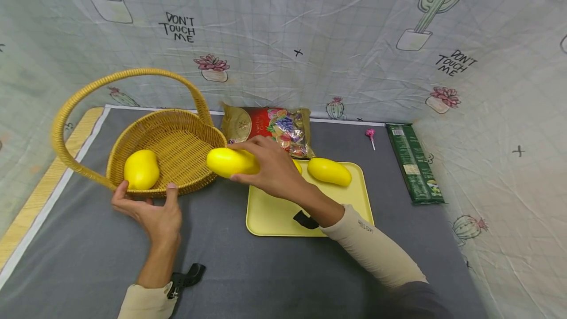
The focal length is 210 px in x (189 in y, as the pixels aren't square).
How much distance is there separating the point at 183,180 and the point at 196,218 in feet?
0.369

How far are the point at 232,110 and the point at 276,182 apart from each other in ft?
1.205

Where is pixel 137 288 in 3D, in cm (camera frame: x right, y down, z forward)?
(-23.8, 22.7, 33.4)

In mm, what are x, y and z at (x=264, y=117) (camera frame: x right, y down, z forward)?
(-61, -142, 607)

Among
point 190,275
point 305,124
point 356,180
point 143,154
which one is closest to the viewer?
point 190,275

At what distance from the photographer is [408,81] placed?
22.35 inches

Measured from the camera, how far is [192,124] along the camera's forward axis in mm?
576

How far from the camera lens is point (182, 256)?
0.438m

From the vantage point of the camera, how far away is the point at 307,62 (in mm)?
534

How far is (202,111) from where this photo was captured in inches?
19.43

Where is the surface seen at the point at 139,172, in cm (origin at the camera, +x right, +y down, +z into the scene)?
(-32.5, 2.9, 46.3)

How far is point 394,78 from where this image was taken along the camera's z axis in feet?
1.844

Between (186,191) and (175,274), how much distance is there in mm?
188

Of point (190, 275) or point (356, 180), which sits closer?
point (190, 275)

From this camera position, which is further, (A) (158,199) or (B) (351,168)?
(B) (351,168)

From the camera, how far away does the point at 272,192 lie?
0.357 m

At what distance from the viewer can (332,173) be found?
0.540 metres

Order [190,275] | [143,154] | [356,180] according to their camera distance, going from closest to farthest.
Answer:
[190,275] < [143,154] < [356,180]

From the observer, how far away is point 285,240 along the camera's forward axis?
1.570ft

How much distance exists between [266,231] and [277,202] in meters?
0.084

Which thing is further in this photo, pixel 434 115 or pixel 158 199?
pixel 434 115

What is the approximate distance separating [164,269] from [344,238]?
1.037ft

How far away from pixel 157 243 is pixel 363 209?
1.480 feet
